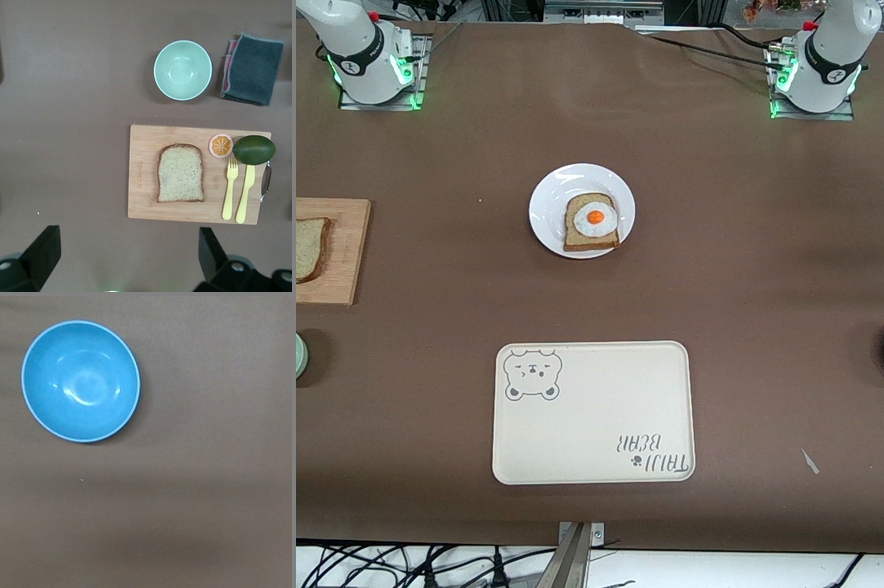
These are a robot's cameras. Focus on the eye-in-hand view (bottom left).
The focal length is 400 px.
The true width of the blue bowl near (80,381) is 5.4 in.
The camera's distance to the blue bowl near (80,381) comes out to 19.4 in.
